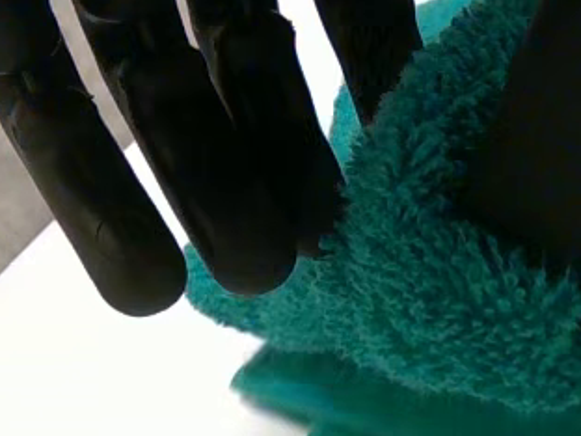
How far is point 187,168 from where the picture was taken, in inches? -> 5.3 in.
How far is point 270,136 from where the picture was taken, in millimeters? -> The camera is 145 mm from point 270,136.
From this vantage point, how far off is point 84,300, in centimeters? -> About 46.4 cm from the camera.
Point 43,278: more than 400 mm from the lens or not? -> yes
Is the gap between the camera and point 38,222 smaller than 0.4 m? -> no
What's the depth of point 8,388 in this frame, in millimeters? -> Somewhere near 440 mm.
